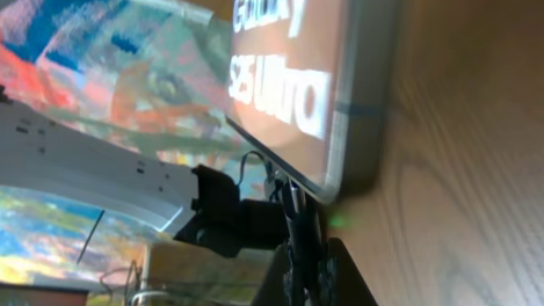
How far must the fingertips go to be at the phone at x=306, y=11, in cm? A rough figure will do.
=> 6 centimetres
